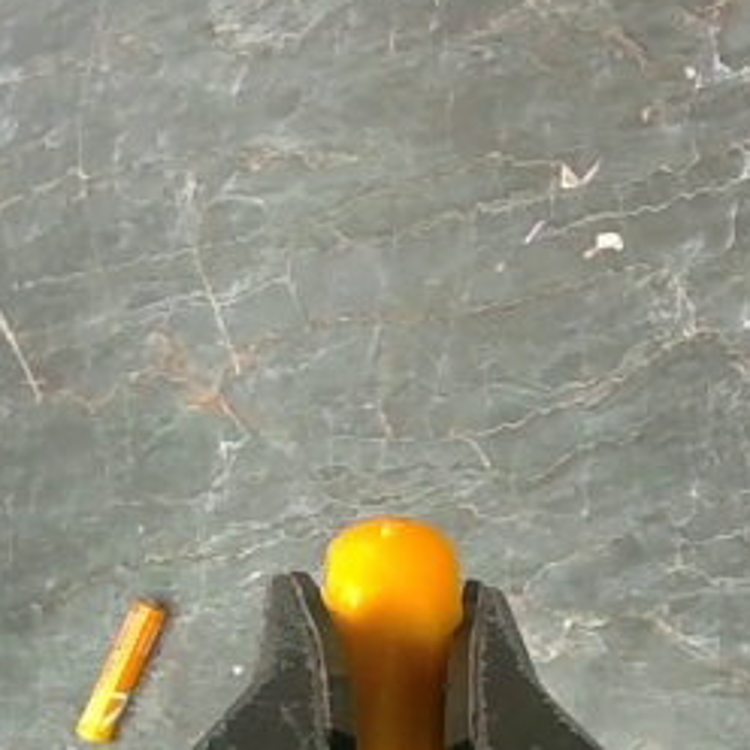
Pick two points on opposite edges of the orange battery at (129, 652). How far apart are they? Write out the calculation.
Real size ≈ 4.4 cm
Endpoints: (89, 742), (153, 602)
Size in the image = sqrt((153 - 89)^2 + (742 - 602)^2) = 154 px
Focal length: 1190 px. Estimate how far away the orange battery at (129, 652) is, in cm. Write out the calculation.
Depth = focal length * real size / size in the image = 1190 * 4.4 / 154 = 34.0 cm
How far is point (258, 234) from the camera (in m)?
0.380
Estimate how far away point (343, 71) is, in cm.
38.3
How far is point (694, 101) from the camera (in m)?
0.312
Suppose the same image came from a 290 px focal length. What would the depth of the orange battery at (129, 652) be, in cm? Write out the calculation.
Depth = focal length * real size / size in the image = 290 * 4.4 / 154 = 8.3 cm
